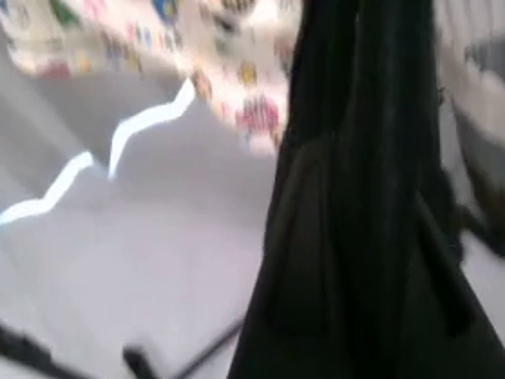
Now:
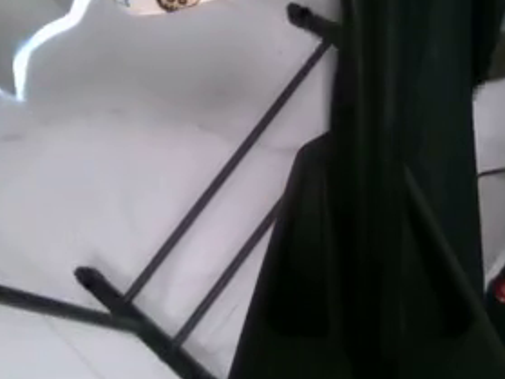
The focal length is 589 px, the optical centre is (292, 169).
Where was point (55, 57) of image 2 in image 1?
[150, 144]
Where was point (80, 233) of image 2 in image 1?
[135, 314]
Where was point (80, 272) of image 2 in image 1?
[128, 352]
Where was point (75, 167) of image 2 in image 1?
[145, 248]
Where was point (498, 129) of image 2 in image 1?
out of view
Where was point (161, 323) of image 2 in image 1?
out of view
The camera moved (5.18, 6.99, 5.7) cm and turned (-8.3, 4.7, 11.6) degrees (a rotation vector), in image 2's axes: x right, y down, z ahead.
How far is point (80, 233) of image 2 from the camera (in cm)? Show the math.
Match in image 1: (135, 314)
Lens distortion: small
With the camera's turn undone = (135, 314) rotated by (8.3, -4.7, -11.6) degrees = (112, 262)
Disparity in x = 112 - 80 = 32 px
Pixels from centre = 112 - 292 = -180 px
Depth = (focal length * move right - pixels from centre * move ahead) / disparity = (589 * 5.18 - (-180) * 5.7) / 32 = (3051.02 - (-1026)) / 32 = 4077.02 / 32 = 127.4 cm
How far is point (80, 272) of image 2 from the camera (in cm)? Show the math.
Match in image 1: (128, 352)
Lens distortion: small
With the camera's turn undone = (128, 352) rotated by (8.3, -4.7, -11.6) degrees = (114, 299)
Disparity in x = 114 - 80 = 34 px
Pixels from centre = 114 - 292 = -178 px
Depth = (focal length * move right - pixels from centre * move ahead) / disparity = (589 * 5.18 - (-178) * 5.7) / 34 = (3051.02 - (-1014.6)) / 34 = 4065.62 / 34 = 119.6 cm
